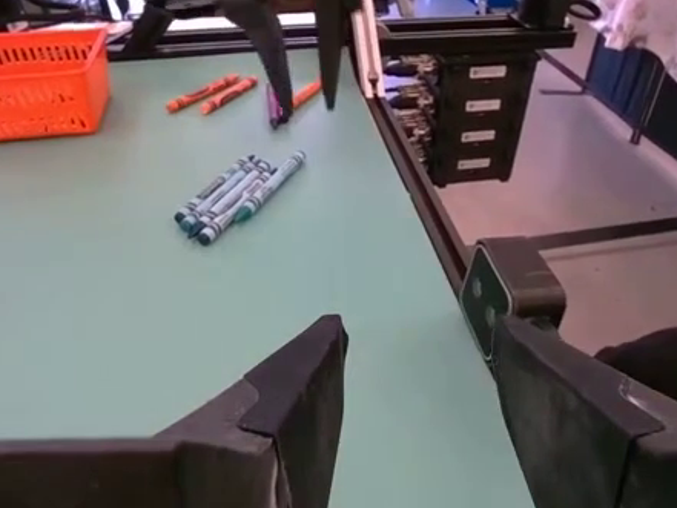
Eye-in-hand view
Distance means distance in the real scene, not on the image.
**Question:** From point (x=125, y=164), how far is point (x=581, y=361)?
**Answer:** approx. 39.9 centimetres

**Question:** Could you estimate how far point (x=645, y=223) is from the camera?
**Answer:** approx. 164.7 centimetres

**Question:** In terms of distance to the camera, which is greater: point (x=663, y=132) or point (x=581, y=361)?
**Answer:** point (x=663, y=132)

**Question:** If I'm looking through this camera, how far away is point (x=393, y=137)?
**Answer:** approx. 43.1 centimetres

